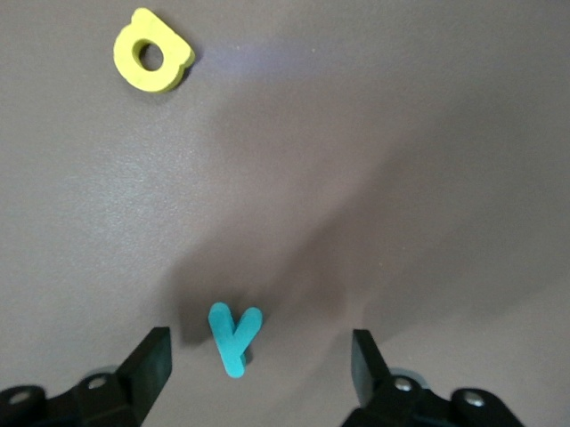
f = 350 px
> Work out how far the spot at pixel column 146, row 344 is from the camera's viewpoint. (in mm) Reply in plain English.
134 mm.
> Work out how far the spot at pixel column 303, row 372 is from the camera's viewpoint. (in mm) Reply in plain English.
166 mm.
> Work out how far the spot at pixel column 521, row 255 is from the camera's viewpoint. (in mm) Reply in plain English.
152 mm.
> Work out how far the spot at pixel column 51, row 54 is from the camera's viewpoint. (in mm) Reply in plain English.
134 mm.
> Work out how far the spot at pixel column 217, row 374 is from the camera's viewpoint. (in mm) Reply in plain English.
166 mm.
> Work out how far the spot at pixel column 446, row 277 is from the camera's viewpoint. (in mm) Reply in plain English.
154 mm.
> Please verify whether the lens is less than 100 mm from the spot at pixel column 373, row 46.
no
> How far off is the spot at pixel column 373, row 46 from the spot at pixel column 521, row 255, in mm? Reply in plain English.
About 111 mm, straight-line.
